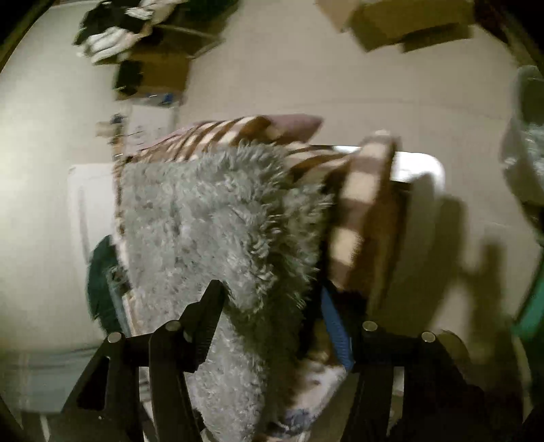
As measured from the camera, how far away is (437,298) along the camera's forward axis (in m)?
0.249

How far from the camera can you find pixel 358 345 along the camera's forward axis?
0.205 ft

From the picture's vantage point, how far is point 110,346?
0.053m

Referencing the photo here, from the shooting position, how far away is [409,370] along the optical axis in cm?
4.7

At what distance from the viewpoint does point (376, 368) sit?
0.166ft

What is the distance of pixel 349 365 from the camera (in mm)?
59

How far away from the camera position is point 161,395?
0.040 m

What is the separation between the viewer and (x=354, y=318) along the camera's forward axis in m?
0.075

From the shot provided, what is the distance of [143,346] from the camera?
62mm
